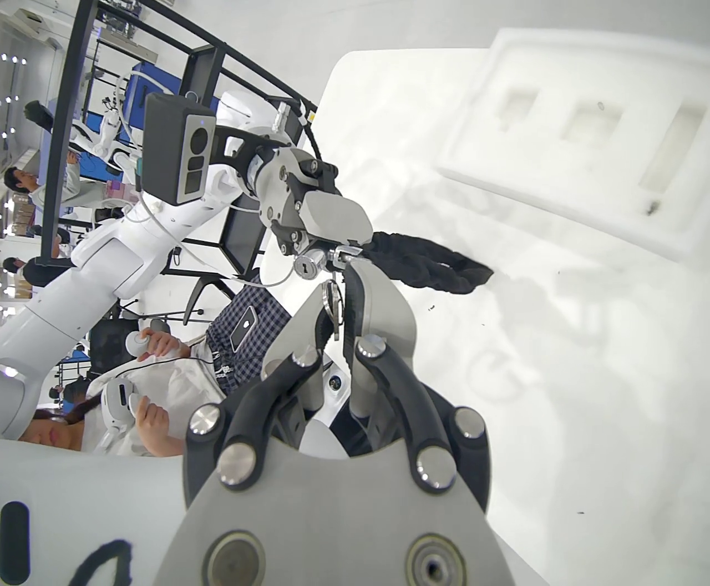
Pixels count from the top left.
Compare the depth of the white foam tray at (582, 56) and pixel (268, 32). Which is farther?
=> pixel (268, 32)
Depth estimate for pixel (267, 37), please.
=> around 2240 mm
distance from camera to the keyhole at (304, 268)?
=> around 194 mm
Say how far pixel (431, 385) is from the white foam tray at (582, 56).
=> around 482 mm
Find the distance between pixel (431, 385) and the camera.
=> around 417 mm
